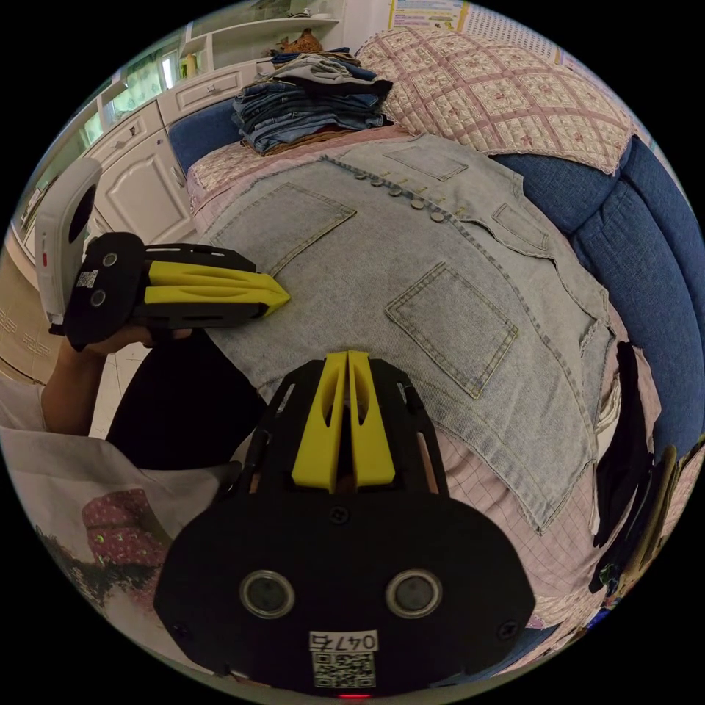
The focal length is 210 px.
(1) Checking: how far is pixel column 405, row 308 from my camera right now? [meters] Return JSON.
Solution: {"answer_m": 0.249}
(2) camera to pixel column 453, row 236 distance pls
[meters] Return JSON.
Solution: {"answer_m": 0.304}
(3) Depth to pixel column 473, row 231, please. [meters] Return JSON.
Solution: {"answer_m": 0.314}
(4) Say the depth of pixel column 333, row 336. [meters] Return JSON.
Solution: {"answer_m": 0.239}
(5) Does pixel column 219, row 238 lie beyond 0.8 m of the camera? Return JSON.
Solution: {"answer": false}
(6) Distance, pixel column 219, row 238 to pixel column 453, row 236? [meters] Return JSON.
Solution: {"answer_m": 0.430}
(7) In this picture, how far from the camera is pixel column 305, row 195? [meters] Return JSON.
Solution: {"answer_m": 0.323}
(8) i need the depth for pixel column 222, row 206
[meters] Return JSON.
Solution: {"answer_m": 0.345}
